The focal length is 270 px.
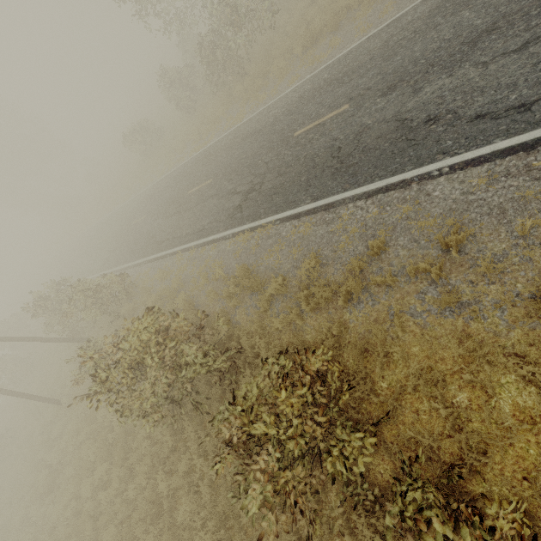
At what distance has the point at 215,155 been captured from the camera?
596 inches

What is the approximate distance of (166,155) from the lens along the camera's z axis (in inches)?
877

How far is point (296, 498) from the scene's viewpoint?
3531 millimetres

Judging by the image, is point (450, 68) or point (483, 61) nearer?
point (483, 61)

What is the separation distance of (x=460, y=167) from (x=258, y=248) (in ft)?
19.8

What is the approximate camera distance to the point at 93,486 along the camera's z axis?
993 centimetres

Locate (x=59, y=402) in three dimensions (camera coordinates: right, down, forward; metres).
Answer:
(-11.70, 7.32, 15.16)

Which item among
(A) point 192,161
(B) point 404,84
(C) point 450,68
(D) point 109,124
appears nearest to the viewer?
(C) point 450,68

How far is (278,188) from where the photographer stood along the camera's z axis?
32.7ft

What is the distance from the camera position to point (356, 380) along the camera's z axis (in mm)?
5616

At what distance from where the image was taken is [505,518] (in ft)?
12.7

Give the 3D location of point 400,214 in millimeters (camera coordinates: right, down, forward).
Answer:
(3131, -1353, 6637)

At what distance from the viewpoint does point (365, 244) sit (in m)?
6.94

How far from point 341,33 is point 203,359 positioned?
1441 centimetres

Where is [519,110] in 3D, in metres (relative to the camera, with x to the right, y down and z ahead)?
(5.06, -3.25, 5.62)

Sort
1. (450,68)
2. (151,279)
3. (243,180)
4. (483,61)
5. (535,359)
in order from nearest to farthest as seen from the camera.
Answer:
(535,359)
(483,61)
(450,68)
(243,180)
(151,279)

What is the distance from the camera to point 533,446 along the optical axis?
13.0ft

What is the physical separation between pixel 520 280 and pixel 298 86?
11.7 metres

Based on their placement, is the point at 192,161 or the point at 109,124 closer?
the point at 192,161

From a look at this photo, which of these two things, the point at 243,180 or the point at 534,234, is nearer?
the point at 534,234

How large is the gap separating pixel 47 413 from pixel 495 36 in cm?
2393

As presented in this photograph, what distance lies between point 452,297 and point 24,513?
20.1 metres

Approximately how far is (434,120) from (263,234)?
228 inches
